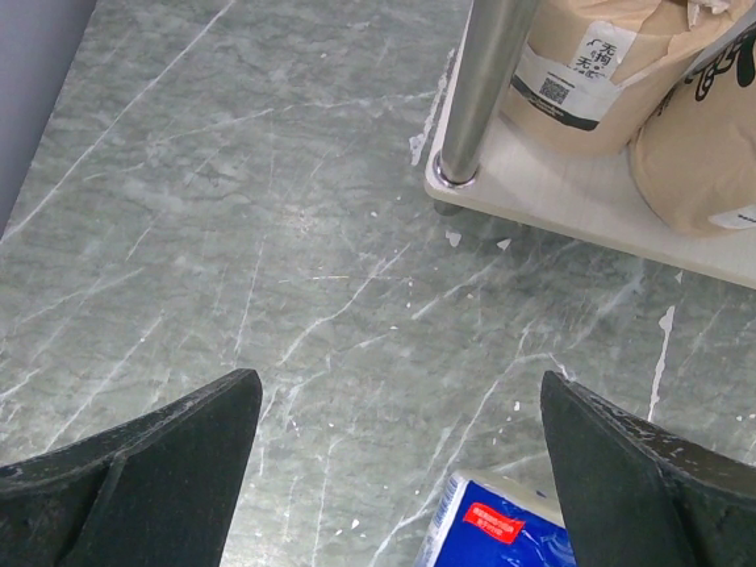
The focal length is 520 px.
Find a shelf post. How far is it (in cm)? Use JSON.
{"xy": [497, 23], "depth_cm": 18.9}
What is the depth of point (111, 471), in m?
0.080
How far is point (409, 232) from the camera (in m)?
0.394
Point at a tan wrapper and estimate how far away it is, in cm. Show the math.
Location: (729, 157)
Opposite edges: (736, 40), (736, 228)
Span in pixels = 228 − 40 = 188 px
Actual span ≈ 10.0 cm
Depth = focal length × actual span / span in pixels = 520 × 10.0 / 188 = 27.7 cm
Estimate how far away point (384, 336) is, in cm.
38.4
